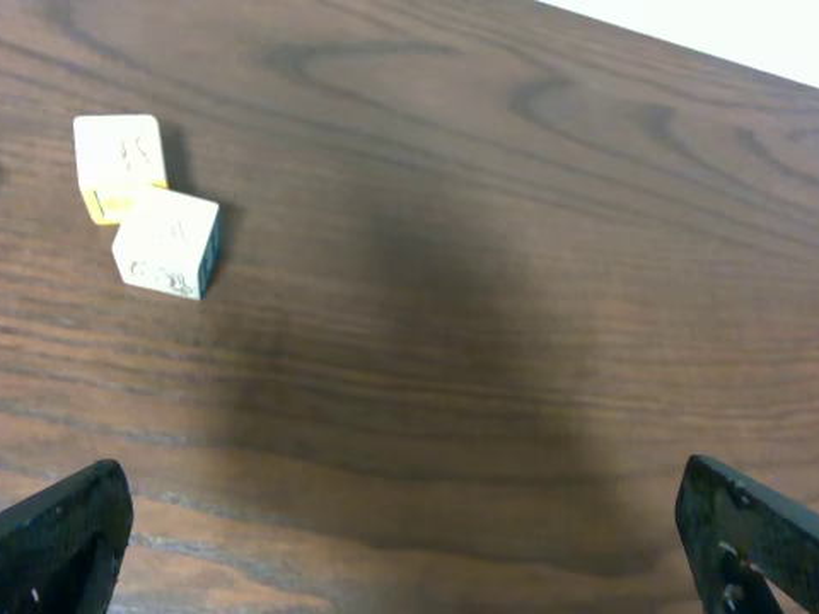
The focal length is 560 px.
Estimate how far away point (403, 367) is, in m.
0.240
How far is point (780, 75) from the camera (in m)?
0.412
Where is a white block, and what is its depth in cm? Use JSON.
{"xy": [168, 236], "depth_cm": 20.0}
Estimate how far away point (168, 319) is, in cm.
21.9
